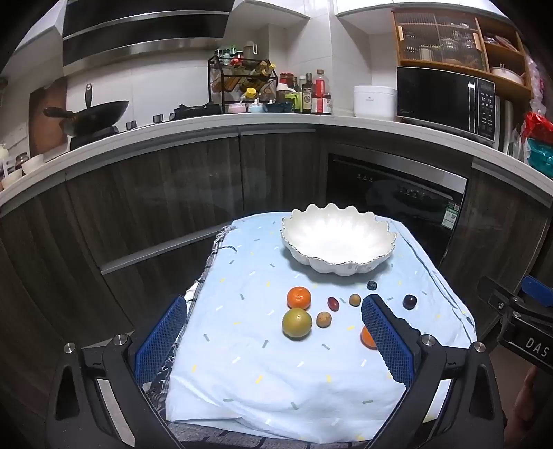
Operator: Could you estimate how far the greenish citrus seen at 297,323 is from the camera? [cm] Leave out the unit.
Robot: 29.7
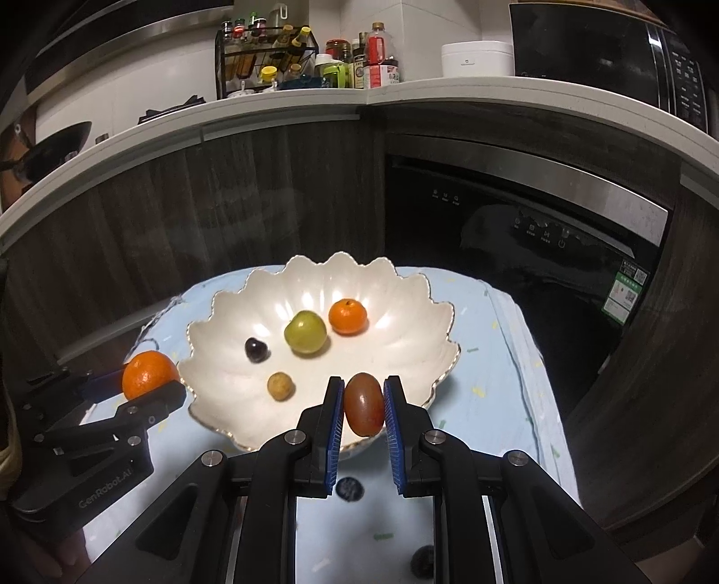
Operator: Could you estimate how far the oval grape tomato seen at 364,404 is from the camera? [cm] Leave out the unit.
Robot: 10.6
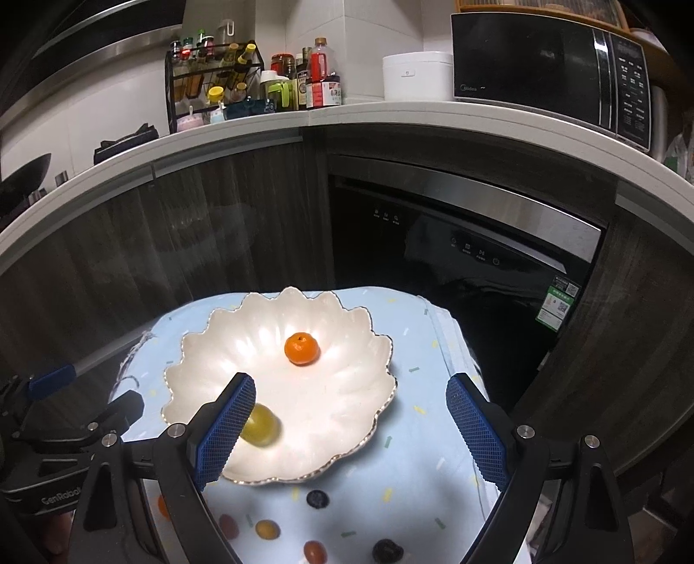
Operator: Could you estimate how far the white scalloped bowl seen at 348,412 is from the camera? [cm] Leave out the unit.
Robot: 29.6
